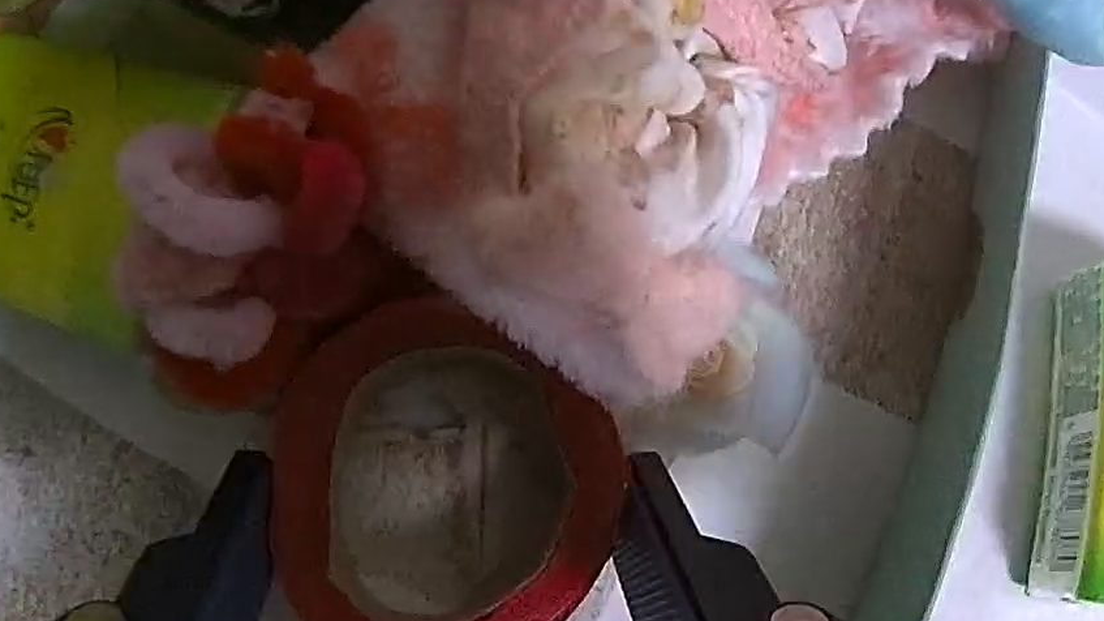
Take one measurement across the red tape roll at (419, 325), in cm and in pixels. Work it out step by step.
Physical size ≈ 5.3 cm
Opposite edges: (281, 398), (576, 605)
Size in the image = √((576 - 281)² + (605 - 398)²) = 360 px
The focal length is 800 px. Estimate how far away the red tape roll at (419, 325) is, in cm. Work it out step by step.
Distance = focal length × physical size / size in the image = 800 × 5.3 / 360 = 11.8 cm
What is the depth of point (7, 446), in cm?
12.9
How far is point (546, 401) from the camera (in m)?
0.116
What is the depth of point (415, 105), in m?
0.098
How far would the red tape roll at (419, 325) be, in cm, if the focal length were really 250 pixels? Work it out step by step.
Distance = focal length × physical size / size in the image = 250 × 5.3 / 360 = 3.7 cm
